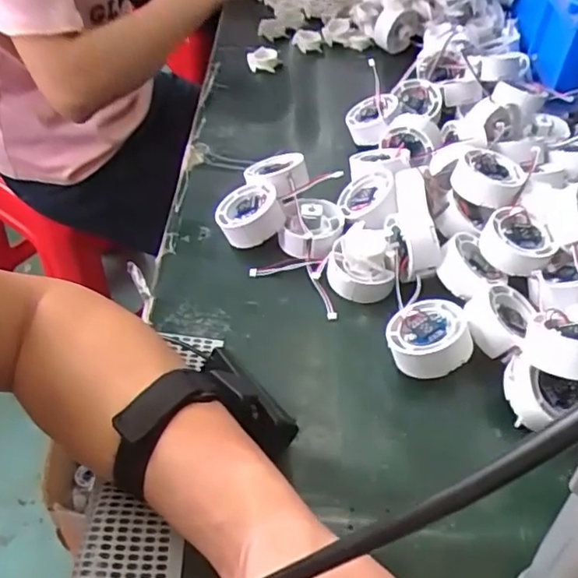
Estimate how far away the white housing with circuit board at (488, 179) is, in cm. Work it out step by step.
Endpoints: (456, 164), (517, 194)
Actual size: about 5.6 cm
Apparent size = sqrt((517 - 456)^2 + (194 - 164)^2) = 68 px
Focal length: about 600 px
Distance from the camera = focal length * actual size / apparent size = 600 * 5.6 / 68 = 49.4 cm
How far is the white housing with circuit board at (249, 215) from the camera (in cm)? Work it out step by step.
Endpoints: (219, 228), (276, 191)
Actual size: about 5.6 cm
Apparent size = sqrt((276 - 219)^2 + (228 - 191)^2) = 68 px
Distance from the camera = focal length * actual size / apparent size = 600 * 5.6 / 68 = 49.4 cm
